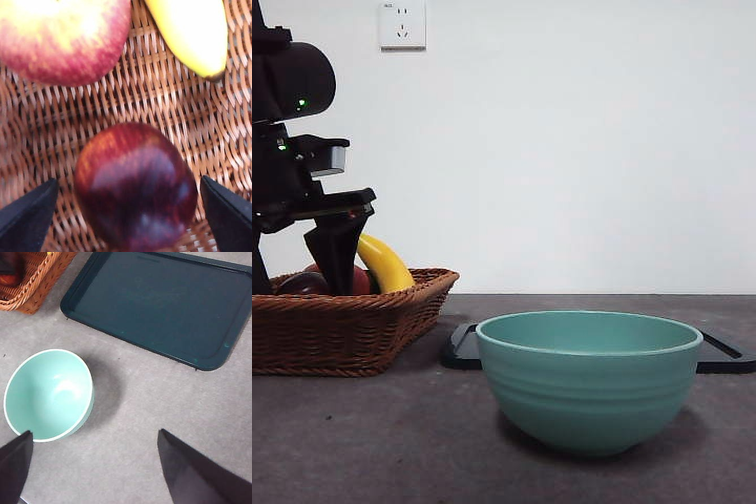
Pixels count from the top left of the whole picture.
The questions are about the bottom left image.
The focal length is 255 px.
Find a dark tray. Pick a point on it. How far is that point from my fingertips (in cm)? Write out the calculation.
Where the fingertips would meet: pixel (96, 438), depth ≈ 12.3 cm
Dark tray: pixel (164, 304), depth ≈ 37.1 cm
Forward = object depth − fingertip depth = 37.1 − 12.3 = 24.8 cm
Right of the fingertips ≈ 10.0 cm
Down from the fingertips ≈ -13.4 cm
Distance = √(forward² + right² + down²) = √(24.8² + 10.0² + (-13.4)²) = 29.9 cm
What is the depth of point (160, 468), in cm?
29.8
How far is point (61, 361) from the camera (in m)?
0.350
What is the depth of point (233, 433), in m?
0.288
